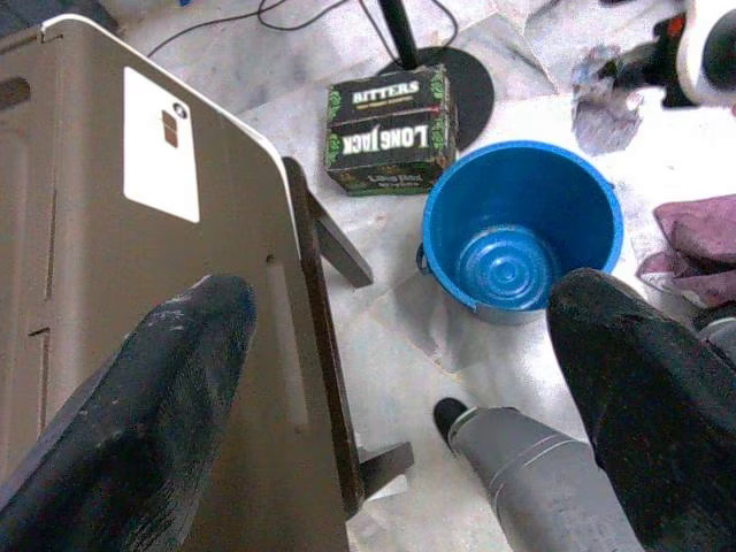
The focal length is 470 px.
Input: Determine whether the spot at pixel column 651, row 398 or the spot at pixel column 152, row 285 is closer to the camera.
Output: spot at pixel column 651, row 398
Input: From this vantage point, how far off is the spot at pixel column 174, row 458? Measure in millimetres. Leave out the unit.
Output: 66
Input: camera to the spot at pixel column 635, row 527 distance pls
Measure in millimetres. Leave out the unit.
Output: 73
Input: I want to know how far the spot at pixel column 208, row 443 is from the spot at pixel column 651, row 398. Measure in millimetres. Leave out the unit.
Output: 70
